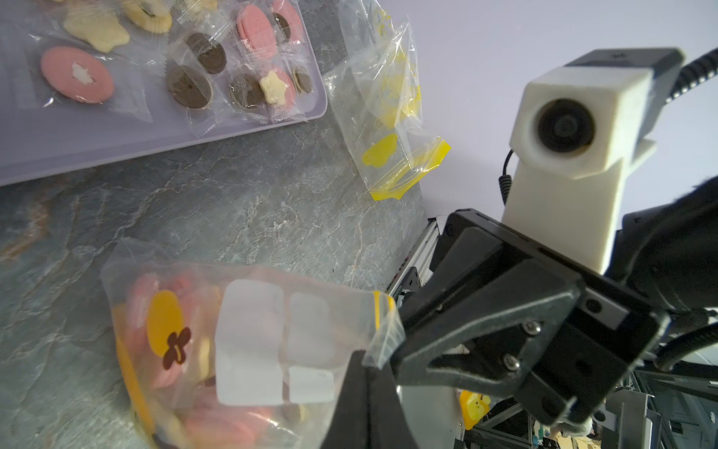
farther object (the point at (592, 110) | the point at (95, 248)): The point at (95, 248)
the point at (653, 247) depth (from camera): 128 mm
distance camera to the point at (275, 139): 291 mm
